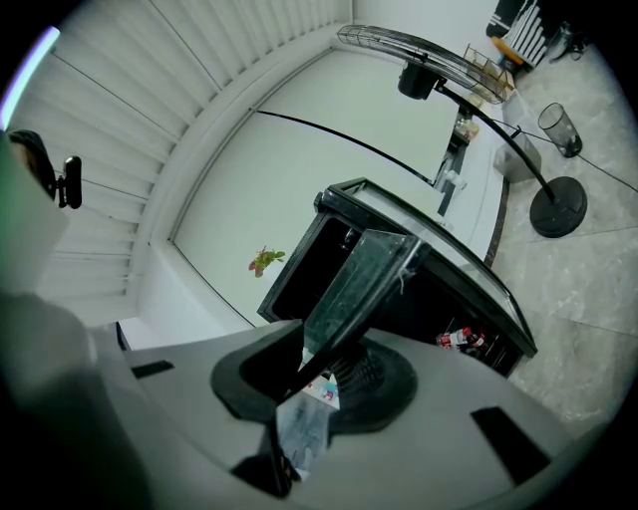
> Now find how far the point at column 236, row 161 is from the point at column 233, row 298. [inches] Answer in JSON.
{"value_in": 49.9}
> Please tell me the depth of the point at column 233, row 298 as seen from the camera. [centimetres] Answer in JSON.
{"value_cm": 115.5}
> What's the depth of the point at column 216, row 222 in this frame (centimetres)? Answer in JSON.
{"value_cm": 120.7}
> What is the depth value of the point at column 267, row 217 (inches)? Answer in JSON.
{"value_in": 44.0}
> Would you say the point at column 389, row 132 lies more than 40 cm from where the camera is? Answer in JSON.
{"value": true}
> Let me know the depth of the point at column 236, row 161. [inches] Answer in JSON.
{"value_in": 48.0}
